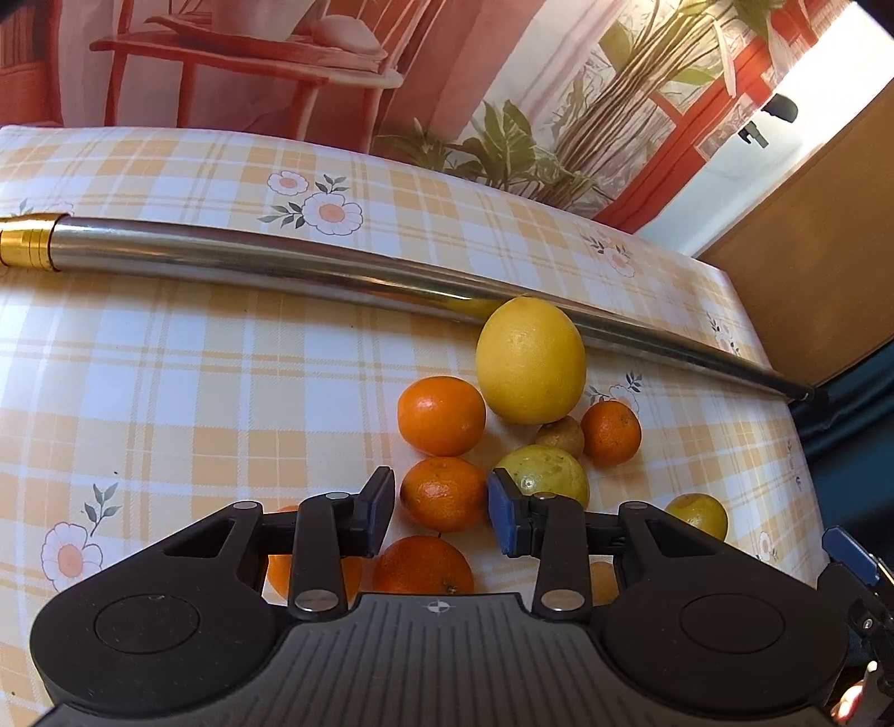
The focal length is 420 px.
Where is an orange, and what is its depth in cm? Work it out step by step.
Position in the image: (442, 412)
Edge pixels: (397, 416), (485, 416)
Apparent span = 485 - 397 = 88 px
Real span: about 3.7 cm
Distance = focal length * real span / apparent span = 420 * 3.7 / 88 = 17.7 cm
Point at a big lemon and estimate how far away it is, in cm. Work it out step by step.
Position in the image: (529, 357)
Edge pixels: (531, 297), (531, 424)
Apparent span = 424 - 297 = 127 px
Real span: about 5.9 cm
Distance = focal length * real span / apparent span = 420 * 5.9 / 127 = 19.5 cm
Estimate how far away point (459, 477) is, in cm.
15.1
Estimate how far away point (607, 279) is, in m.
0.334
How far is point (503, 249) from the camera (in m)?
0.290
